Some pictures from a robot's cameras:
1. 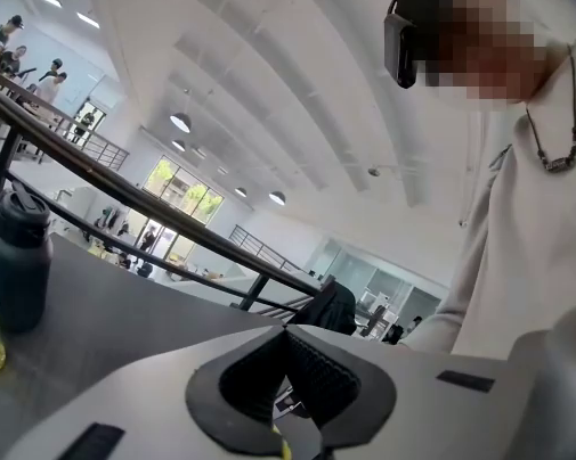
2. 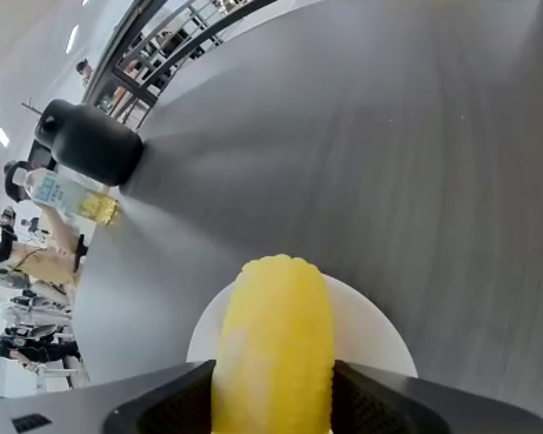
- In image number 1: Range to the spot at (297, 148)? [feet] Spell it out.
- Twelve feet
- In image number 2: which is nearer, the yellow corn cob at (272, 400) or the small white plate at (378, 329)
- The yellow corn cob
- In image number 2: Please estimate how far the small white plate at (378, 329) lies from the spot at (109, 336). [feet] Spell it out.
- One foot
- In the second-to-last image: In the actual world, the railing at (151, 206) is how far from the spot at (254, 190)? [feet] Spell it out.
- Eighteen feet
